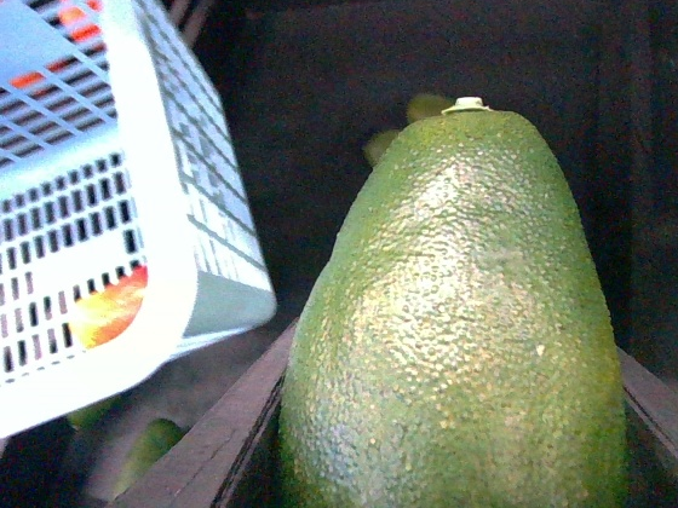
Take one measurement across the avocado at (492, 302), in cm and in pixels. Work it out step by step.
Physical size ≈ 4.6 cm
Endpoints: (306, 302), (604, 302)
Apparent size = 604 − 306 = 298 px
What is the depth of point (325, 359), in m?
0.07
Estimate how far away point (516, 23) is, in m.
0.60
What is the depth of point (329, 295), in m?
0.07
